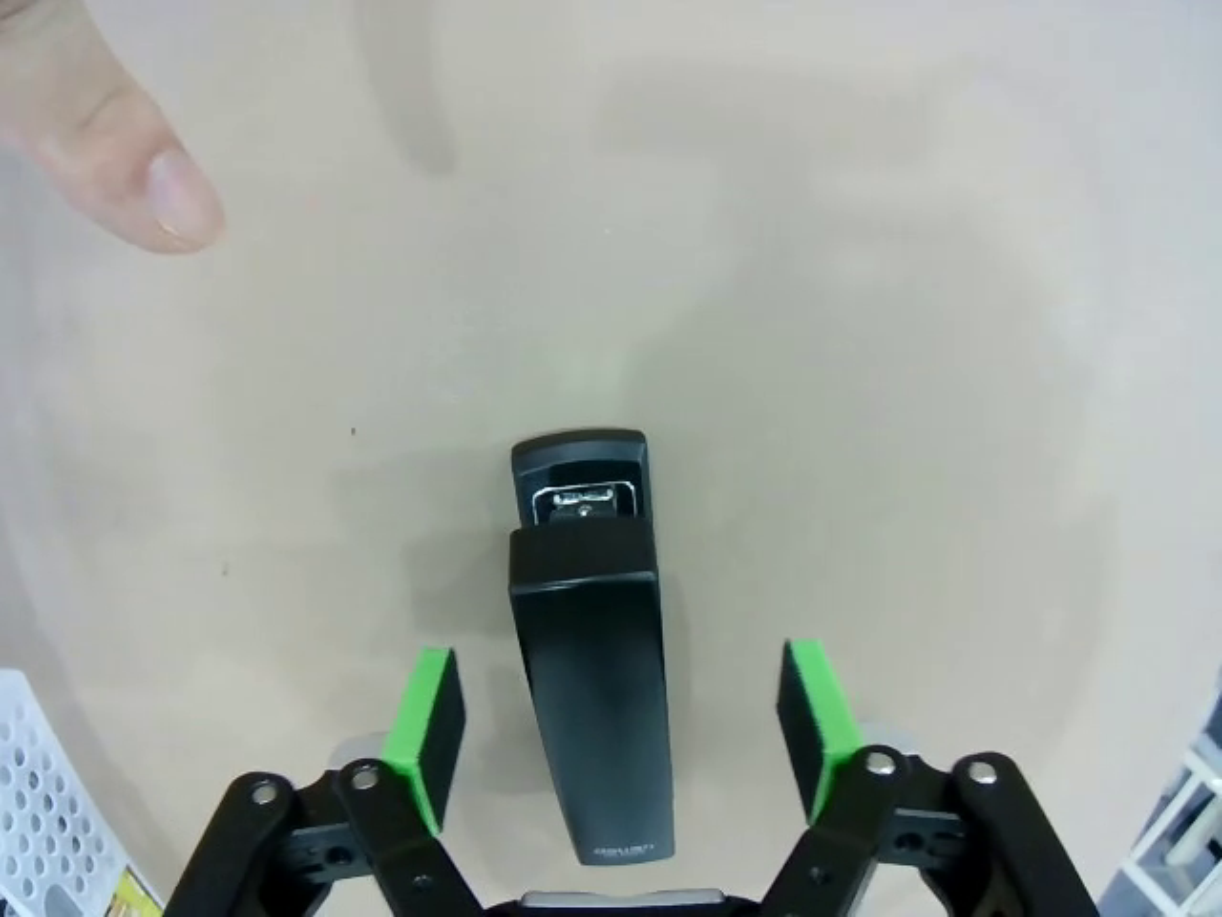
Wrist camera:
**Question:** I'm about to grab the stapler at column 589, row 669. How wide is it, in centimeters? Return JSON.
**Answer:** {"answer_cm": 2.6}

